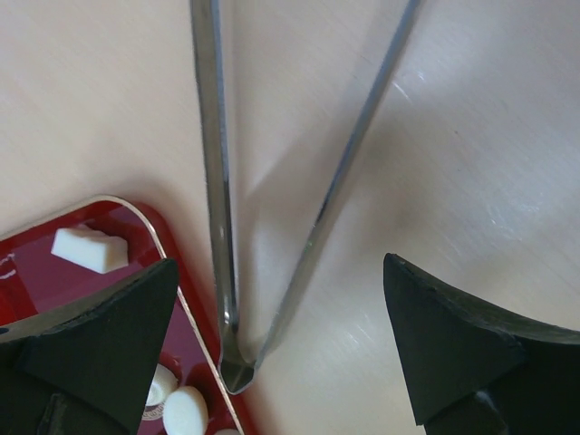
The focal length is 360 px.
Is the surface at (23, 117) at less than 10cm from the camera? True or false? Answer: False.
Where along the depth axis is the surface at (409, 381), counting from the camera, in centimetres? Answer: Estimated at 12.0cm.
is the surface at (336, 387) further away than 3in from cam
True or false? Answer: True.
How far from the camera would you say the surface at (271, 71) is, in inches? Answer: Looks like 6.4in.
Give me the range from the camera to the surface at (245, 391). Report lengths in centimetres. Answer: Close to 21.2cm.
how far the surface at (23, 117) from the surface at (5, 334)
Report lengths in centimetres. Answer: ~18.7cm
